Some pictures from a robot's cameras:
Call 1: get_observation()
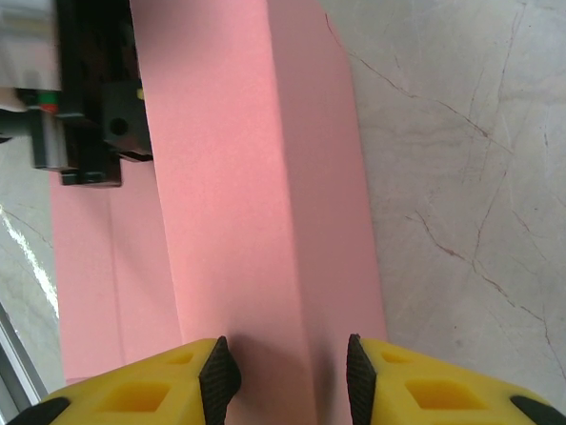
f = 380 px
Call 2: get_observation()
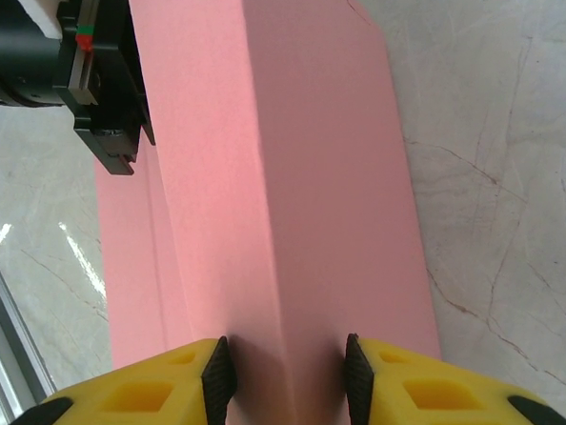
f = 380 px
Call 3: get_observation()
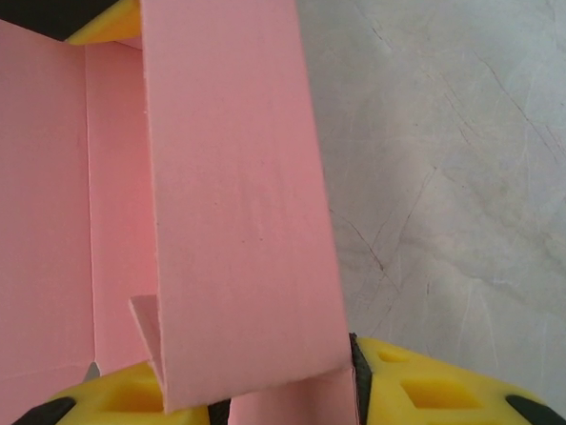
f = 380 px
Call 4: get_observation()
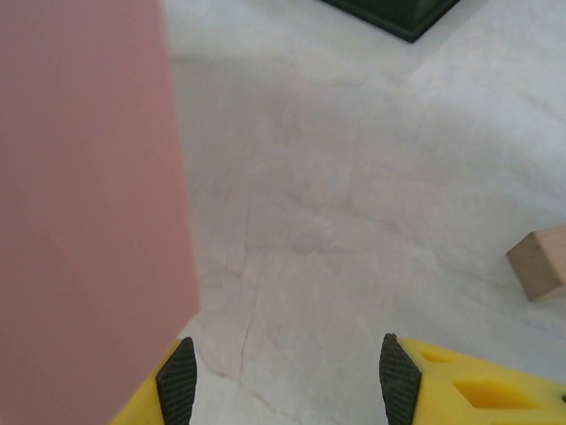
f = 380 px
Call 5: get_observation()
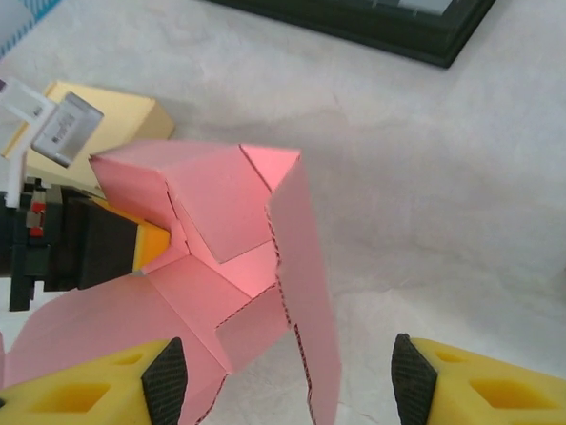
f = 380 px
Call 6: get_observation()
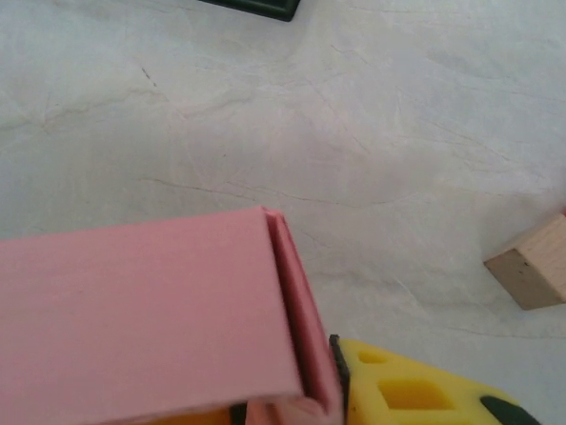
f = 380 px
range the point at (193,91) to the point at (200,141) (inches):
1.4
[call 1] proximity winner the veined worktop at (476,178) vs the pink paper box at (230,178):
pink paper box
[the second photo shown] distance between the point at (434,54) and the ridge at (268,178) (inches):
4.8
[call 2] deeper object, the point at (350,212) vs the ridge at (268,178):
point at (350,212)
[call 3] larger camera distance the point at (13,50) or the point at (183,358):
point at (13,50)
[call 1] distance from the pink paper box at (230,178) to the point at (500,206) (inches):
4.9
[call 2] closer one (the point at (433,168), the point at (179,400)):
point at (179,400)
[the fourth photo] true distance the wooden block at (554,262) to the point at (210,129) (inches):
8.9
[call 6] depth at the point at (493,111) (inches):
8.8
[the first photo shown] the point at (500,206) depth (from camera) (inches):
6.3
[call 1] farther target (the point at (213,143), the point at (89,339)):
point at (89,339)
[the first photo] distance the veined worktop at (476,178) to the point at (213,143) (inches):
4.8
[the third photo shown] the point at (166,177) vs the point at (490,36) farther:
point at (490,36)
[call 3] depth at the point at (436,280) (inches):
6.8
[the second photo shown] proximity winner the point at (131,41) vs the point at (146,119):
point at (131,41)
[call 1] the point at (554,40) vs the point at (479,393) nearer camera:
point at (479,393)
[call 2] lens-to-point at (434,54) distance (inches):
6.4
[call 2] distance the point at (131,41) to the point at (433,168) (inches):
5.0
